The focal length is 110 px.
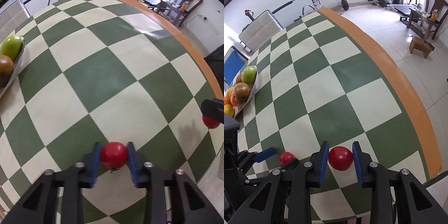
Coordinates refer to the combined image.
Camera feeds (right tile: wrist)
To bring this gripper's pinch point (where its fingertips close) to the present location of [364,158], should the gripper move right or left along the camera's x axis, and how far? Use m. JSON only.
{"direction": "right", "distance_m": 0.019}

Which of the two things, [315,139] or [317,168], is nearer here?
[317,168]

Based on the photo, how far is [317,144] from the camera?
150mm

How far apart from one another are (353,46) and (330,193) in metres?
0.264

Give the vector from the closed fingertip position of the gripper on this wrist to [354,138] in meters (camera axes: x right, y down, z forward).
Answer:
(0.019, -0.007, 0.014)

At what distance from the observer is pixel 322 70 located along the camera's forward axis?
178mm

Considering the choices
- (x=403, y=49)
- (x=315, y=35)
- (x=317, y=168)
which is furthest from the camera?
(x=403, y=49)

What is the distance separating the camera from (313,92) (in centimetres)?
17.0

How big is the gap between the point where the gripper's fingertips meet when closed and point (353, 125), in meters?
0.034

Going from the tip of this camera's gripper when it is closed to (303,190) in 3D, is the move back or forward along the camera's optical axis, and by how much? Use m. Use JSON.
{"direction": "back", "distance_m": 0.079}

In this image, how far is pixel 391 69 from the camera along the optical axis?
0.151 m

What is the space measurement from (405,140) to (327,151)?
110 mm

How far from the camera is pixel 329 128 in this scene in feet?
0.497

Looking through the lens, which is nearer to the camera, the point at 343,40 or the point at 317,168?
the point at 317,168

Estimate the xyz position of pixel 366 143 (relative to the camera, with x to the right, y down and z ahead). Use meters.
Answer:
(0.041, 0.043, 0.136)

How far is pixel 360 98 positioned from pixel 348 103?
19 mm

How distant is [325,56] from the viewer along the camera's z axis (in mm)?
184

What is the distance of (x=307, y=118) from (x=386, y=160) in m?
0.133

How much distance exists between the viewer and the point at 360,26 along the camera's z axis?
1137 millimetres

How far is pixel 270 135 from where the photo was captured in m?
0.173

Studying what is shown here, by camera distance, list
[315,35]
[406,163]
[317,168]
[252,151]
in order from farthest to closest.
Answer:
1. [315,35]
2. [252,151]
3. [406,163]
4. [317,168]

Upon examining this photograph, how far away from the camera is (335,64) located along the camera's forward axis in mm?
175

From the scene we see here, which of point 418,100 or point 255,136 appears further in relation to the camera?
point 255,136

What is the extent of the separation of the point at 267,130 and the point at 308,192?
17.2 cm

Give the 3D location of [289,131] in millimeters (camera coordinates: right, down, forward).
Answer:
(-79, 32, 165)

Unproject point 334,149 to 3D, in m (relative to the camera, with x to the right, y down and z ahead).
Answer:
(-0.001, 0.043, 0.117)

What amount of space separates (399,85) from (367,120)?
7.9 centimetres
